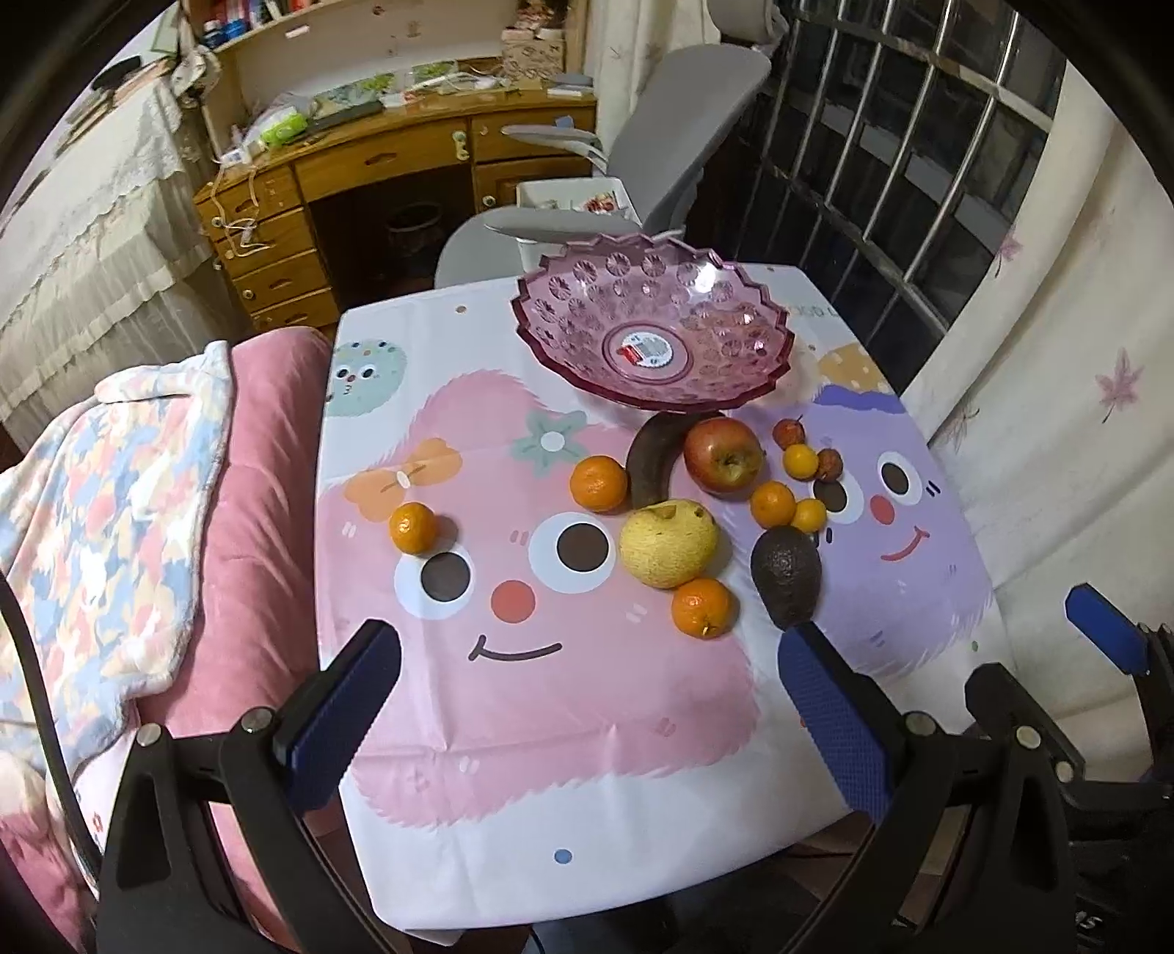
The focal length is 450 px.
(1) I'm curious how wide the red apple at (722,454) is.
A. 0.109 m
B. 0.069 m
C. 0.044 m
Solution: B
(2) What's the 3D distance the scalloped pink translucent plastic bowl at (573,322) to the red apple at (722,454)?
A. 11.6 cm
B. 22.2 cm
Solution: B
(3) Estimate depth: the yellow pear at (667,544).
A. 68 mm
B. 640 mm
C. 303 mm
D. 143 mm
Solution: C
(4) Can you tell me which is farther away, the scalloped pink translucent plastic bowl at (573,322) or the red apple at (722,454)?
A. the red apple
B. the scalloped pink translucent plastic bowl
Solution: B
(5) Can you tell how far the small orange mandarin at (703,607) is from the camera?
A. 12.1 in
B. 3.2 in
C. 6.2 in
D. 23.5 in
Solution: A
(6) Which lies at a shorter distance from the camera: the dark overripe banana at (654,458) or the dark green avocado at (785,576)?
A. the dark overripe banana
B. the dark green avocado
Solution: B
